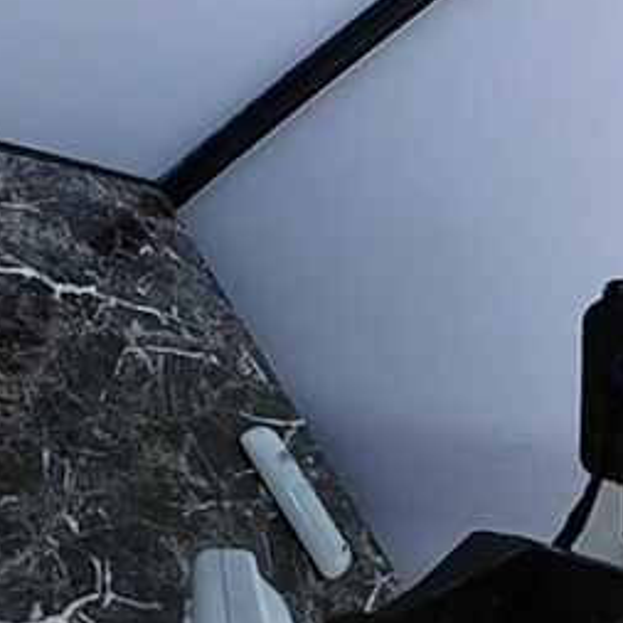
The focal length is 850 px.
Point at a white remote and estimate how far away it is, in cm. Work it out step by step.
Pixel: (277, 466)
Opposite edges: (254, 429), (342, 572)
Span in pixels = sqrt((342 - 254)^2 + (572 - 429)^2) = 168 px
True span ≈ 14.1 cm
Distance from the camera = focal length * true span / span in pixels = 850 * 14.1 / 168 = 71.3 cm
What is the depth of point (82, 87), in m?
0.72
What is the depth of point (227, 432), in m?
0.71
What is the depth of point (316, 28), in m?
0.84
